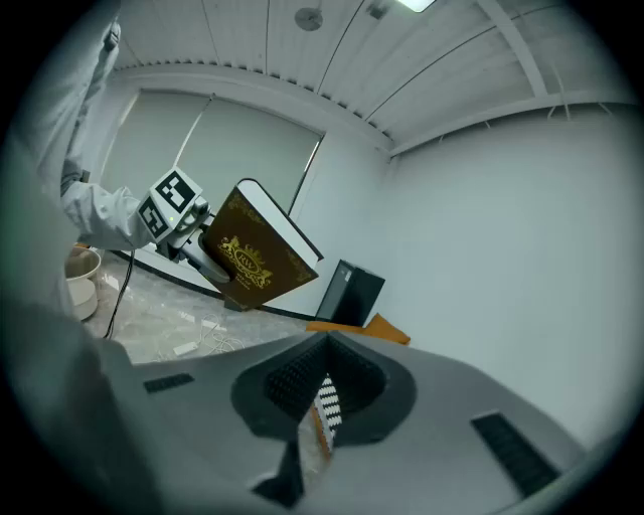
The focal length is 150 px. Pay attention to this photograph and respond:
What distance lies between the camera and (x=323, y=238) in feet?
6.193

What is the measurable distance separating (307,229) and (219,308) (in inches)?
55.98

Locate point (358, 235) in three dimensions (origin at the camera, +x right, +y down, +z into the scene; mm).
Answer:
(454, -280, 2004)

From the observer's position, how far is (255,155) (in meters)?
1.588

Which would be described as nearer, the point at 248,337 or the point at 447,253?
the point at 447,253

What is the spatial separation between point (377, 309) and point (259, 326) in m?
1.310

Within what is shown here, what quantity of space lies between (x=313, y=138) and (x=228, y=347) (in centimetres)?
257.6

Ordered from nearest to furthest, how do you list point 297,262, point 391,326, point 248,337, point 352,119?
point 297,262 → point 391,326 → point 248,337 → point 352,119

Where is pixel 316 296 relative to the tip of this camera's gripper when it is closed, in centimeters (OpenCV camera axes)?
(-10.9, 48.2, 189.9)

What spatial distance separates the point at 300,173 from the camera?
1.772 m

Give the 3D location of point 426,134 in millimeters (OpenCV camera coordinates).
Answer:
(1100, -1334, 1199)

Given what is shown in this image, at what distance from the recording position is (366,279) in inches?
55.32

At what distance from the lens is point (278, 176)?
171.0 centimetres

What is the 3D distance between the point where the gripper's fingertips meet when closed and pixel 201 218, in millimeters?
252

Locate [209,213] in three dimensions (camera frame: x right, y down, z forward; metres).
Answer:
(-0.203, -0.076, 0.225)

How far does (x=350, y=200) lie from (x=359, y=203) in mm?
136

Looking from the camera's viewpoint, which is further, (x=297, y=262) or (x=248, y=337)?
(x=248, y=337)

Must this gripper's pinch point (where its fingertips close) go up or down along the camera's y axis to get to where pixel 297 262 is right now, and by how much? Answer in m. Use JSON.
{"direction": "up", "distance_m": 0.046}

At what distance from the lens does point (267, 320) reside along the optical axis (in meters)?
1.713

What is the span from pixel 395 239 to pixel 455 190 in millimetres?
745

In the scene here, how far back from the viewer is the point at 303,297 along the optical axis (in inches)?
77.28

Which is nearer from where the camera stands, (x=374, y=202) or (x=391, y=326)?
(x=391, y=326)

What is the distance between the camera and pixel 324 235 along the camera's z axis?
188.5cm

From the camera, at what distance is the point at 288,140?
5.440 ft

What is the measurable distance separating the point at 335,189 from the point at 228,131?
5.308 feet

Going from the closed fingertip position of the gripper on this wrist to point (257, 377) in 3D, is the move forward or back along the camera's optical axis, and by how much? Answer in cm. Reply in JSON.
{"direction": "back", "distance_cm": 5.5}

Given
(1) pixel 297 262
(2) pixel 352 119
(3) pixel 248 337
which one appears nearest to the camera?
(1) pixel 297 262
